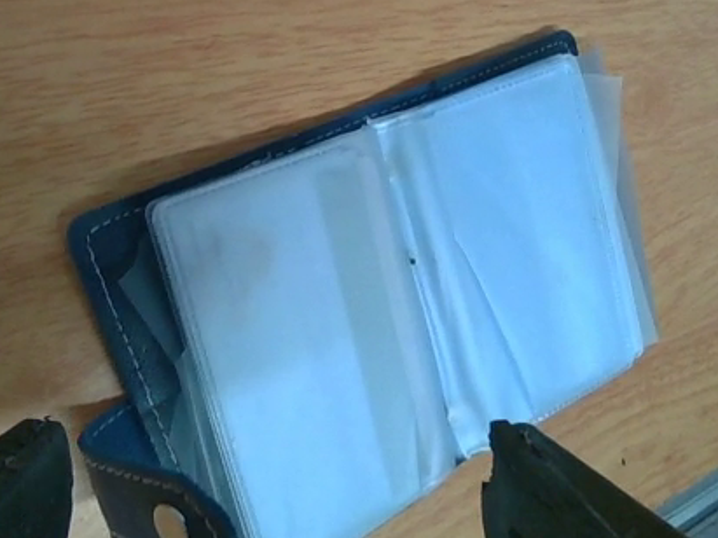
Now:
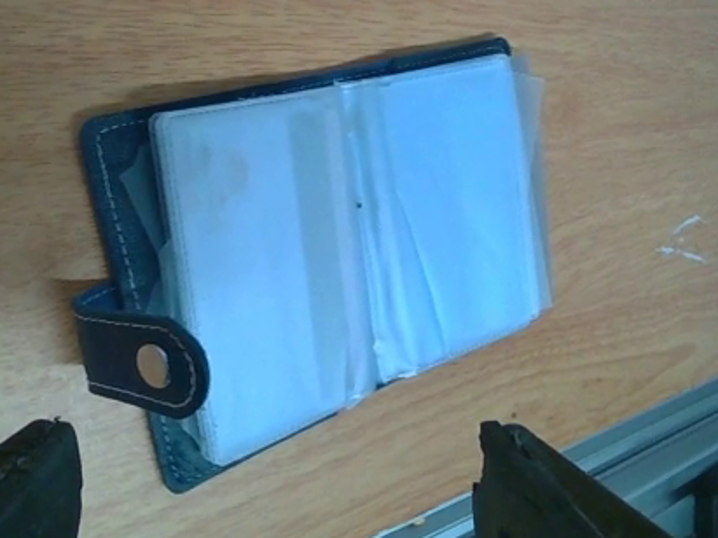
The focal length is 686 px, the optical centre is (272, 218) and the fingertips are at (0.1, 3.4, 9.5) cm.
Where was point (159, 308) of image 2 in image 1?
[184, 427]
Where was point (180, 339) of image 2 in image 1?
[197, 504]
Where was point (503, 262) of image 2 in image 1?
[594, 297]
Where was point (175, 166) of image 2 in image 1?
[181, 263]
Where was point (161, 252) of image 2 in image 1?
[179, 362]
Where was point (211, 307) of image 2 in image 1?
[246, 416]
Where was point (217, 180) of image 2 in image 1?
[235, 270]
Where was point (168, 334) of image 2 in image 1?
[183, 496]
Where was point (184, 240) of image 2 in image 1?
[203, 346]
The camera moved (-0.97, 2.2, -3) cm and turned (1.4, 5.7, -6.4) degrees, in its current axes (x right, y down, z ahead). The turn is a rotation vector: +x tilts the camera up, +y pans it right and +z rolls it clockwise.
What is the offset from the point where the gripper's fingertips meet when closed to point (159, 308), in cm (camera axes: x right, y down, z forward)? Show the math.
Same point in image 1: (184, 427)
Lens distortion: small
Corrected for the turn = (184, 427) rotated by (-1.4, -5.7, 6.4) degrees = (88, 434)
Disparity in y = 434 - 308 = 126 px
Pixels from centre = 434 - 218 = 216 px
Depth = (focal length · move down - pixels from centre · move ahead) / disparity = (686 · 2.2 - 216 · (-3)) / 126 = (1509.2 - (-648)) / 126 = 2157.2 / 126 = 17.1 cm
Right of the camera = (x - centre x) · depth / focal length = (159 - 272) · 17.1 / 686 = -2.8 cm
Down from the camera = (y - centre y) · depth / focal length = (308 - 218) · 17.1 / 686 = 2.2 cm
Offset = (right, down, depth) - fingertips = (-2.8, 2.2, 17.1) - (0.1, 3.4, 9.5) = (-2.9, -1.2, 7.6) cm
Between the fingers? no
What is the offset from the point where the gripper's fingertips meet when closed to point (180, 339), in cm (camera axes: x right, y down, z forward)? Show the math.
Same point in image 1: (197, 504)
Lens distortion: small
Corrected for the turn = (197, 504) rotated by (-1.4, -5.7, 6.4) degrees = (92, 515)
Disparity in y = 515 - 339 = 176 px
Pixels from centre = 515 - 218 = 297 px
Depth = (focal length · move down - pixels from centre · move ahead) / disparity = (686 · 2.2 - 297 · (-3)) / 176 = (1509.2 - (-891)) / 176 = 2400.2 / 176 = 13.6 cm
Right of the camera = (x - centre x) · depth / focal length = (180 - 272) · 13.6 / 686 = -1.8 cm
Down from the camera = (y - centre y) · depth / focal length = (339 - 218) · 13.6 / 686 = 2.4 cm
Offset = (right, down, depth) - fingertips = (-1.8, 2.4, 13.6) - (0.1, 3.4, 9.5) = (-1.9, -1.0, 4.1) cm
Between the fingers? no
